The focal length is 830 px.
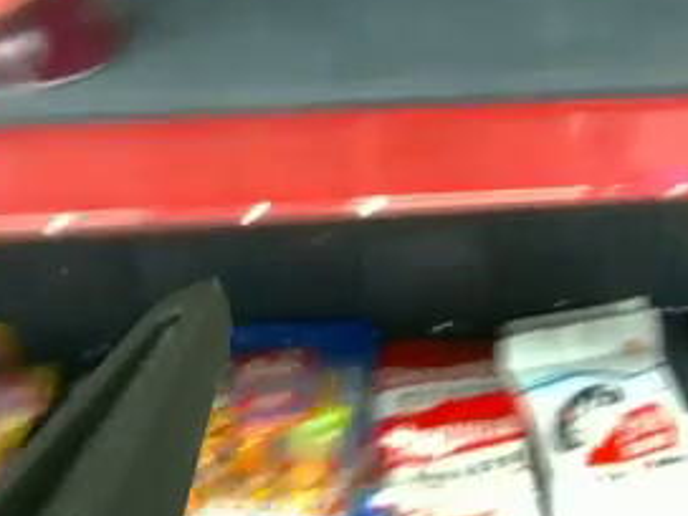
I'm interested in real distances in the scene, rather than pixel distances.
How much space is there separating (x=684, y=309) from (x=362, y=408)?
0.34 metres

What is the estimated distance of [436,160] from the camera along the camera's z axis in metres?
0.34

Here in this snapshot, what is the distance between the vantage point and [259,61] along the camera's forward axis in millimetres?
374

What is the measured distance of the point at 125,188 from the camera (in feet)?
1.15

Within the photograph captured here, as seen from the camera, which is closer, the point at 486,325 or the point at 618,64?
the point at 618,64

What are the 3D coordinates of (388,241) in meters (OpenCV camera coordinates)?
(0.041, -0.013, 0.749)

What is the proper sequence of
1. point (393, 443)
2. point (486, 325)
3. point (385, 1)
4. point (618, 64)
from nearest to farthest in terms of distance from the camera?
point (618, 64) < point (385, 1) < point (393, 443) < point (486, 325)

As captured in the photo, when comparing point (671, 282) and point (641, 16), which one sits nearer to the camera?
point (641, 16)

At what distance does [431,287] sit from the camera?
2.551 feet

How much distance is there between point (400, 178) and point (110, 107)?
0.12 meters

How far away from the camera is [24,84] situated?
1.229 ft

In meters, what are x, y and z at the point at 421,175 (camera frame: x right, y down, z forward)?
(0.031, -0.032, 0.337)

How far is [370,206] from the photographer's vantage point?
34.2 cm

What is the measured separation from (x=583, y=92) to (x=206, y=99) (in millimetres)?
149

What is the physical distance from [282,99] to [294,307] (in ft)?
1.53

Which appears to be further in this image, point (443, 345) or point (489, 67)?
point (443, 345)

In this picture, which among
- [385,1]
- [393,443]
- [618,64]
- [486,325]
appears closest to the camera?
[618,64]

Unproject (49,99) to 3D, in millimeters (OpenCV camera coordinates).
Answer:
(-115, -61, 364)

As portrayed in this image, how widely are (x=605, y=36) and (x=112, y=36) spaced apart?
0.21 metres

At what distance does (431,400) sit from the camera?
0.71 meters

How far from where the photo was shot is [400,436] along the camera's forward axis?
0.67 meters

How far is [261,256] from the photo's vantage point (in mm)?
764

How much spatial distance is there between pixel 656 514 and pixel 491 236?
281 mm
